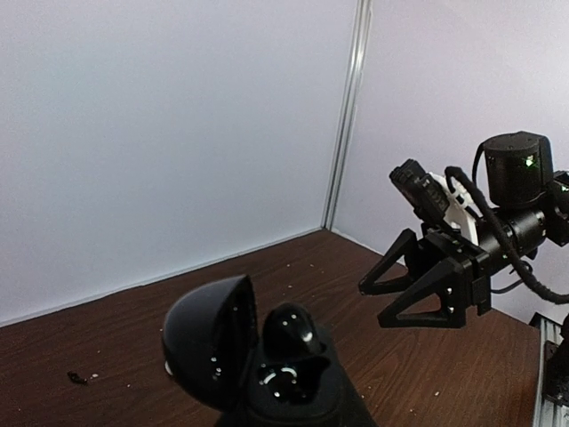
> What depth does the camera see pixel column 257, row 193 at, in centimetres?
72.7
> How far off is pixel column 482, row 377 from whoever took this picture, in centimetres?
40.3
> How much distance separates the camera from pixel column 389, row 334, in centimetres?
50.6
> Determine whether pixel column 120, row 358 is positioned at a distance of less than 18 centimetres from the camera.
No
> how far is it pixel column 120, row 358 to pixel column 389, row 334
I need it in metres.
0.456
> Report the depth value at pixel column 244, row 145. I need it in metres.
0.650
